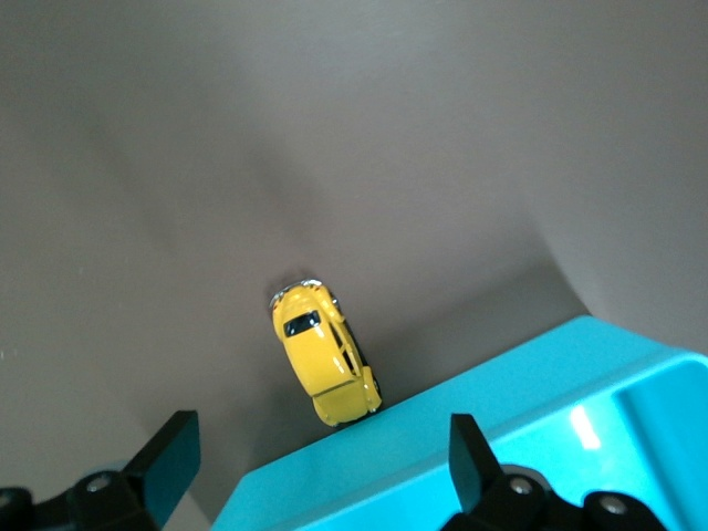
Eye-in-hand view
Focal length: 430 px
Q: Distance from camera to the point at (464, 194): does it exceed 10 cm?
A: yes
Q: If you stretched a string from the point at (630, 179) straight to the point at (252, 27), how long would it be, in cm? A rough figure will do. Tell me briefly.
A: roughly 27 cm
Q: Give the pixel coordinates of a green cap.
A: The camera can't see the green cap from here.
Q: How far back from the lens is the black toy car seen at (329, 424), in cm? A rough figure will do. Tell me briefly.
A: I can't see the black toy car here.
